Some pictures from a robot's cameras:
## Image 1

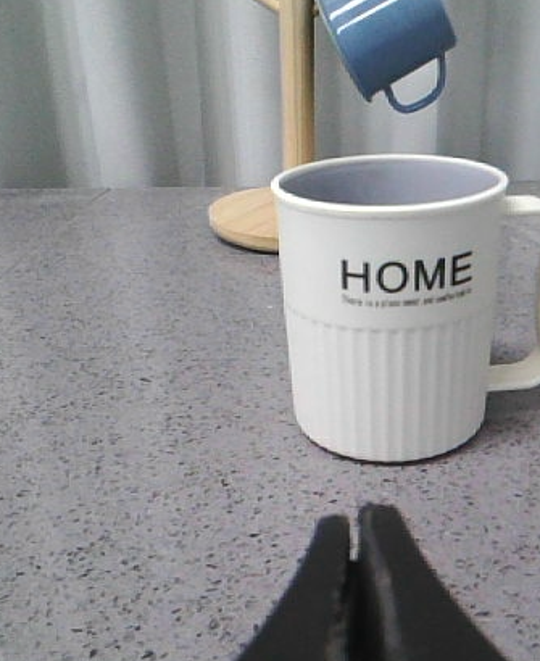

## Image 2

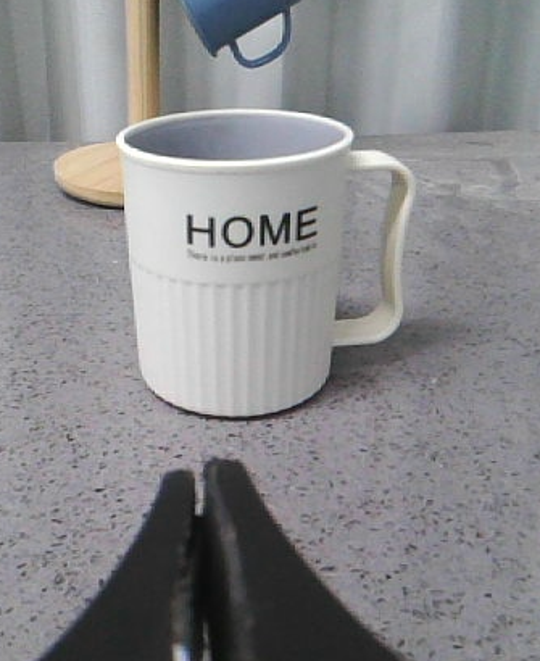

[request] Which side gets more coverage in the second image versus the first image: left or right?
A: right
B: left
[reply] A
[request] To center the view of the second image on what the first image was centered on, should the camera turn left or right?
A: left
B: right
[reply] A
